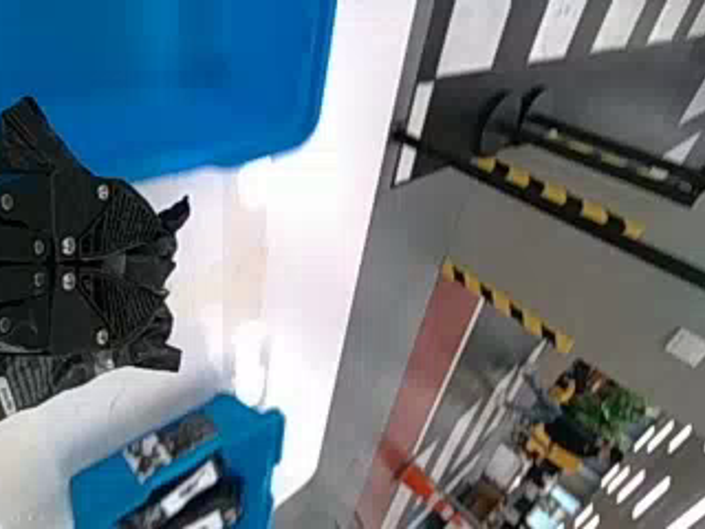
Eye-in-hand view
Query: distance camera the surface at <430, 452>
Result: 5.44 m
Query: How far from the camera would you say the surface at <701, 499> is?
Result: 6.11 m
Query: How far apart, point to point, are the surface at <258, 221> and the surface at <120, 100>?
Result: 0.18 m
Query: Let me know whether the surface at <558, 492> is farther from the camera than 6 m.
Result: yes
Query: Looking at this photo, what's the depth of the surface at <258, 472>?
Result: 0.60 m
